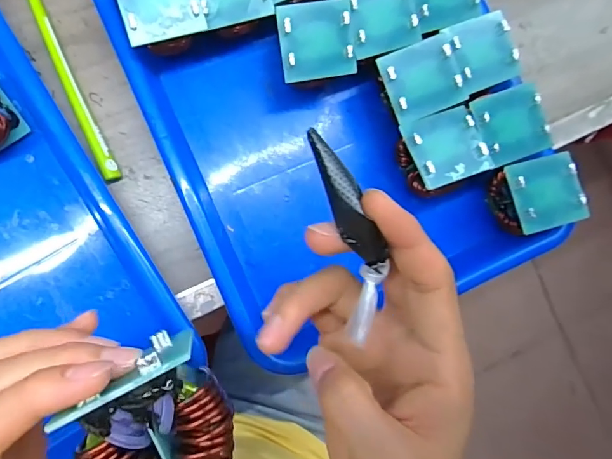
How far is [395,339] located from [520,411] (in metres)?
1.493

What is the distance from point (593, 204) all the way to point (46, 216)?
1.631m

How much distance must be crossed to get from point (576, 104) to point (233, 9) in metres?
0.285

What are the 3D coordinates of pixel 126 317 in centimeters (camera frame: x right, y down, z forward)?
(-11.7, 5.7, 27.0)

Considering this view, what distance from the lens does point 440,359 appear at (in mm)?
157

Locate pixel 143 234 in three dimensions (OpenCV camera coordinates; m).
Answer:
(-0.109, 0.003, 0.280)

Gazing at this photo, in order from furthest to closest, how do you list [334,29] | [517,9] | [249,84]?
[517,9] > [249,84] > [334,29]

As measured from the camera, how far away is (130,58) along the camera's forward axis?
0.253 m

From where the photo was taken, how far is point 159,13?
0.243 meters

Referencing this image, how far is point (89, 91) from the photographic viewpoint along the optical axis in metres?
0.277

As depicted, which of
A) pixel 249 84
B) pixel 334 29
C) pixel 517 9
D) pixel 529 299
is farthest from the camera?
pixel 529 299

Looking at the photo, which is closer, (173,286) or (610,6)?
(173,286)

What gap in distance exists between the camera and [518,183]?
0.285m

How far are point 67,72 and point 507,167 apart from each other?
29.3 centimetres

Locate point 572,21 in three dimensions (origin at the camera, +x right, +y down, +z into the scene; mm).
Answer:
(217, -172, 376)

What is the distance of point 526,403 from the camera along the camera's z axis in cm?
141.3

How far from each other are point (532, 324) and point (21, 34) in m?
1.458

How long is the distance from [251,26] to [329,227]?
21.1 centimetres

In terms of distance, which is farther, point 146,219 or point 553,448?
point 553,448

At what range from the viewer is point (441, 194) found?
0.317 metres

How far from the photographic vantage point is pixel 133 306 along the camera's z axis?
0.889 ft

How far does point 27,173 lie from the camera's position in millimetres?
262
